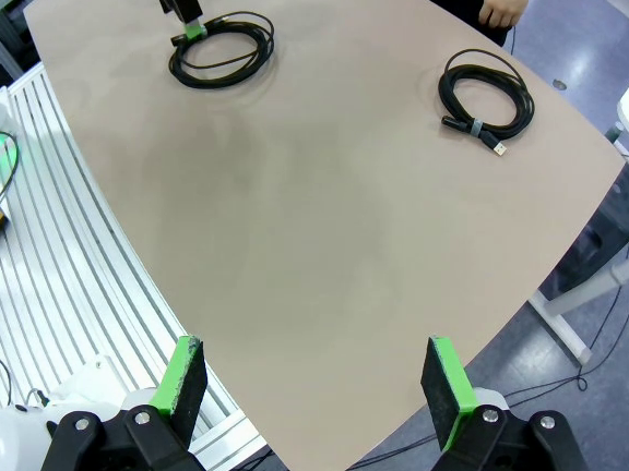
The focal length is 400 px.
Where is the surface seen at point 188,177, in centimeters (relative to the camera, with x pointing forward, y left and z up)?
(45.7, 15.1, 7.1)

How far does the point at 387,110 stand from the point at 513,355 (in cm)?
108.8

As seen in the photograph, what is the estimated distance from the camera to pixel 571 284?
1.214m

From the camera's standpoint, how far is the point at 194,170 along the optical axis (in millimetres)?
460

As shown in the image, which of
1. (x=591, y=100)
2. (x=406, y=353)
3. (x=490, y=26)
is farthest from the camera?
(x=591, y=100)

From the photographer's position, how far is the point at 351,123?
0.476m

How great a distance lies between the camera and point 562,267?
47.43 inches

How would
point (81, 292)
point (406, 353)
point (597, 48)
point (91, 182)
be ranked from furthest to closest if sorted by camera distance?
point (597, 48)
point (91, 182)
point (81, 292)
point (406, 353)

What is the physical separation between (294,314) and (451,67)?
0.408m

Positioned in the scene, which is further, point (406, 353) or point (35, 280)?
point (35, 280)

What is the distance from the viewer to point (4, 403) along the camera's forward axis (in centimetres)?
48.3

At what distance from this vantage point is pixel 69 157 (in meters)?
0.667

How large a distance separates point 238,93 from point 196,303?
0.939 ft

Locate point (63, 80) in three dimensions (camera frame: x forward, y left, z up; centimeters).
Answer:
(55.4, 43.4, 27.5)

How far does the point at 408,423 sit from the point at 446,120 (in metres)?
1.013

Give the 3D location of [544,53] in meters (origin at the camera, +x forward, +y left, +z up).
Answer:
(1.753, -1.267, 1.002)

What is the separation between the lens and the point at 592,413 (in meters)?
1.078

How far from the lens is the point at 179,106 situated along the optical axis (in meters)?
0.503

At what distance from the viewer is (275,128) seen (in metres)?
0.478

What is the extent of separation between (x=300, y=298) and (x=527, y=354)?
1151 mm

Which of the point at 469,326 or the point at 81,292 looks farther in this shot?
the point at 81,292

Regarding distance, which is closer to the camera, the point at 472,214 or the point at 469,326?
the point at 469,326

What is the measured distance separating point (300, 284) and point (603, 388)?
4.591 ft
